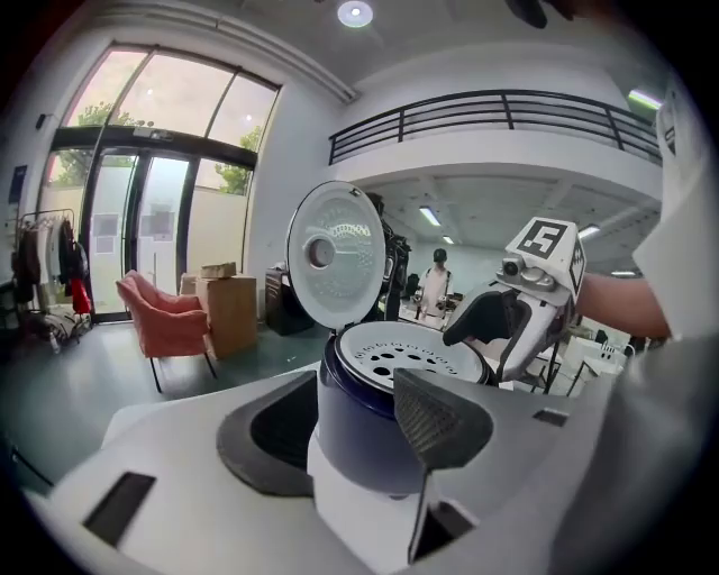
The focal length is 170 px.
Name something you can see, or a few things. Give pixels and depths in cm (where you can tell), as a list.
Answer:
- pink armchair (169, 317)
- brown cardboard box (230, 310): 141.9 cm
- round dark-blue rice cooker (351, 405): 15.3 cm
- round white perforated steamer tray (397, 361)

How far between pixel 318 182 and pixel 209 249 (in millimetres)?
2255

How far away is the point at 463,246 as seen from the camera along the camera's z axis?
15.146 ft

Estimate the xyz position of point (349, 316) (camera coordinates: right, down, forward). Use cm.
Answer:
(-0.9, 5.7, 32.7)

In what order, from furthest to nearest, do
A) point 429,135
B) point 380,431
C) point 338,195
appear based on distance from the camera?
point 429,135 > point 338,195 > point 380,431

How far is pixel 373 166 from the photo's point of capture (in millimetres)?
2175

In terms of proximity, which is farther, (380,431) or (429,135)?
(429,135)

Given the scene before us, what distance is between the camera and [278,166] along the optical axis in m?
2.331

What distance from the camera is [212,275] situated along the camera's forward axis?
127.7cm

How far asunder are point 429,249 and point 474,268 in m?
1.520

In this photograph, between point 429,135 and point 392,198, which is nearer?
point 429,135

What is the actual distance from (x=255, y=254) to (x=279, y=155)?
67.81 inches

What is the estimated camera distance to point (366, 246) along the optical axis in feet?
1.197

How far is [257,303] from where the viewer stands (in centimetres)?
251.7

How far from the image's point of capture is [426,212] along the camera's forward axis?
10.234 feet

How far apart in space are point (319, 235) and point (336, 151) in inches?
145.48

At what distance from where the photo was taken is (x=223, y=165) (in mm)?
1890

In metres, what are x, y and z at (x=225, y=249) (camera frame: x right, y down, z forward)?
(-2.024, -0.583, 2.257)
